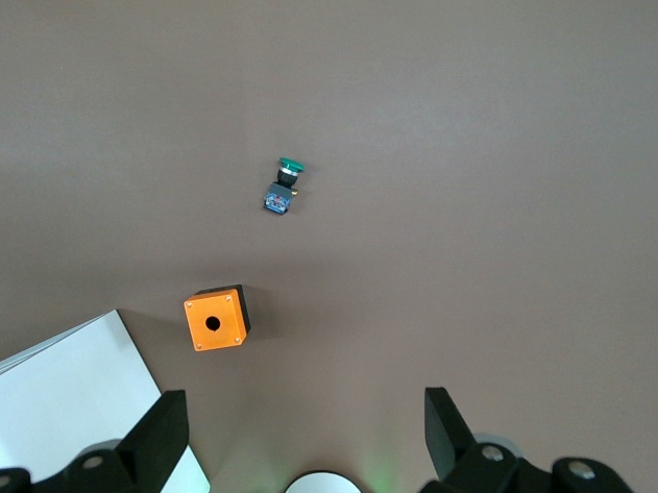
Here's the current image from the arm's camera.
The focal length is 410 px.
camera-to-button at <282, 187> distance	0.589 meters.
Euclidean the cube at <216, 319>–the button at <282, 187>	0.218 meters.
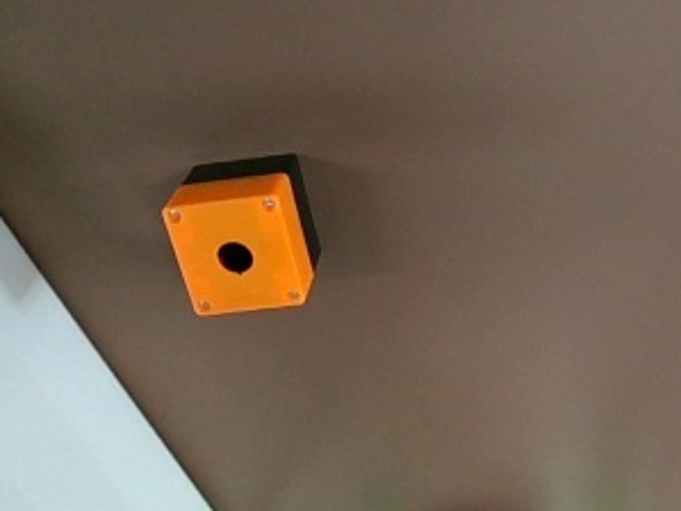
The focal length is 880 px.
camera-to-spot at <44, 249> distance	0.653 meters.
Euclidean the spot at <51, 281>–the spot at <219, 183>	0.175 meters.
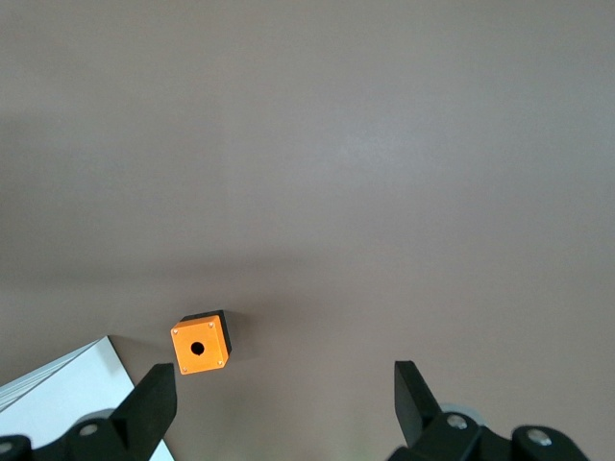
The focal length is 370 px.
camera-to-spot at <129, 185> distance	0.625 meters.
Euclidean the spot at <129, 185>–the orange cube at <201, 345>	0.293 meters.
